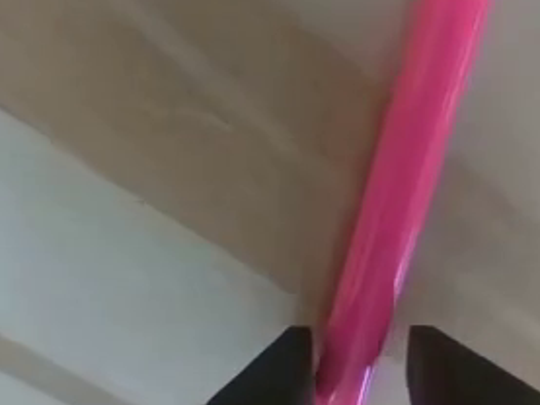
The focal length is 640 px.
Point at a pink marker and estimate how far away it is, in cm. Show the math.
Location: (383, 209)
Edges: (344, 266), (402, 283)
Apparent size = √((402 - 344)² + (283 - 266)²) = 60 px
Physical size ≈ 1.0 cm
Depth = focal length × physical size / apparent size = 640 × 1.0 / 60 = 10.7 cm
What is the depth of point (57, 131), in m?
0.092
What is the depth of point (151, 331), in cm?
11.1
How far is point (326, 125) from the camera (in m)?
0.094
